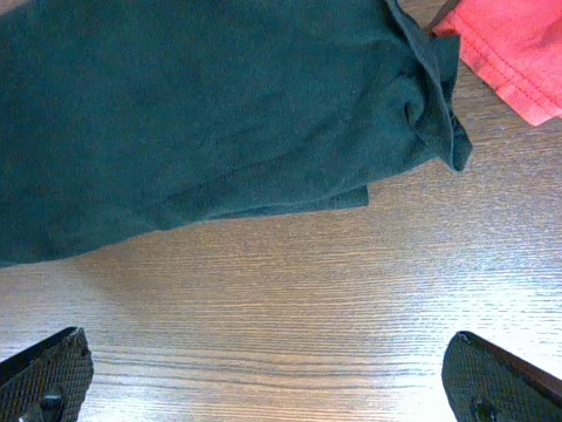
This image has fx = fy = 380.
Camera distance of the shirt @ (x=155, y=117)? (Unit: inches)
The depth is 10.5 in.
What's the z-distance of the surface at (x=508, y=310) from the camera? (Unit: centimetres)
The camera is 25.5 cm from the surface at (x=508, y=310).
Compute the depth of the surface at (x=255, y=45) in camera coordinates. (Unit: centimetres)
24.2 cm, roughly.
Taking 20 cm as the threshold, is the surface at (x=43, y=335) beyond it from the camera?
yes
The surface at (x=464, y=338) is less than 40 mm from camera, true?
no
